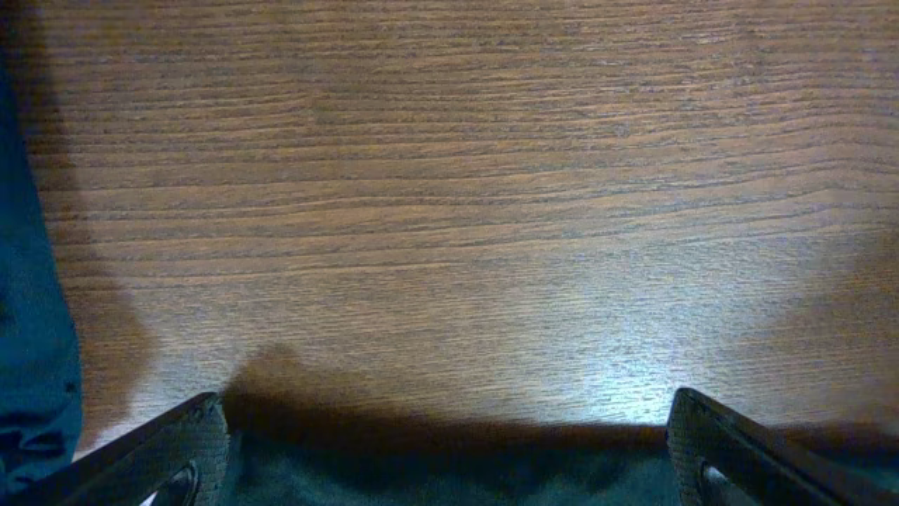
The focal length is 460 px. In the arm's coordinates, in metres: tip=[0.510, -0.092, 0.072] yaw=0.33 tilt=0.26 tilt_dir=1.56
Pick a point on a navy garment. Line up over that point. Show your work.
Navy garment: at (38, 342)
Spot straight below the gripper: (429, 299)
Error right in the image ≈ -0.127 m
Error up in the image ≈ -0.007 m
Image right, in the arm's axes = (cos(yaw), sin(yaw)) = (cos(0.33), sin(0.33)) = (0.946, 0.324)
Image up, in the arm's axes = (-sin(yaw), cos(yaw)) = (-0.324, 0.946)
Move = error right × image right + error up × image up = -0.127 × (0.946, 0.324) + (-0.007) × (-0.324, 0.946) = (-0.118, -0.048) m
Goal = tip + move = (0.510, -0.092) + (-0.118, -0.048) = (0.392, -0.140) m
Distance to move = √((-0.118)² + (-0.048)²) = 0.127 m
Lined up before the move (within 0.02 m)? 0.127 ≥ 0.02, so no
